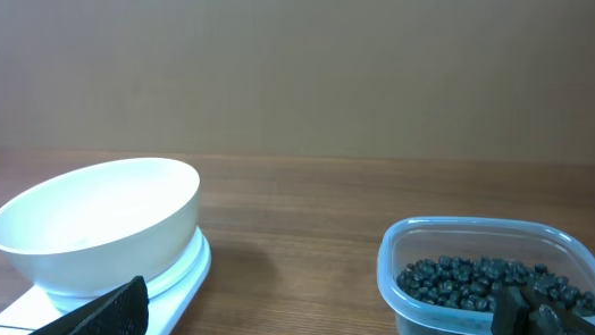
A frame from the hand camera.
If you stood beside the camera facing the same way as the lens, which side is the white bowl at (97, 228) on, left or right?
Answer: left
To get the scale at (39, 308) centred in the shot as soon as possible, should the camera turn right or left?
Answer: left
